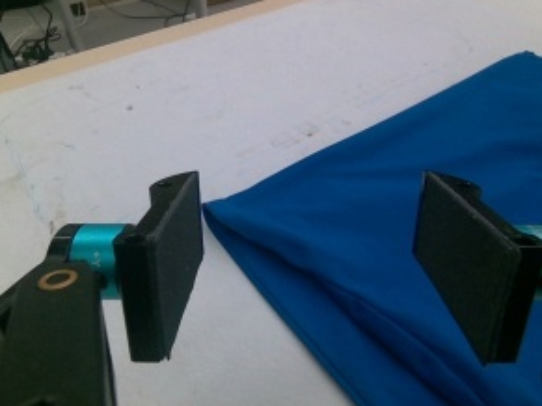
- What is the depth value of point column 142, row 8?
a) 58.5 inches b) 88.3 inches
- b
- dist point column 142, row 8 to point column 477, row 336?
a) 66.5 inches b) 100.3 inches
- b
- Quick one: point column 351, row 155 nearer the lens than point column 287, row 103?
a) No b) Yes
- b
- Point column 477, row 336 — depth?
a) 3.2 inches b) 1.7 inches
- a
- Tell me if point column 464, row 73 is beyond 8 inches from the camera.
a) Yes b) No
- a
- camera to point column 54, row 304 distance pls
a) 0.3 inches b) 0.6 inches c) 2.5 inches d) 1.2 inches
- c
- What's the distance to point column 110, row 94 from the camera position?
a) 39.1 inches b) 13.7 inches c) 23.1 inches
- b
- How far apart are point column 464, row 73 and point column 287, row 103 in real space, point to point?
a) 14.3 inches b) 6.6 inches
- b
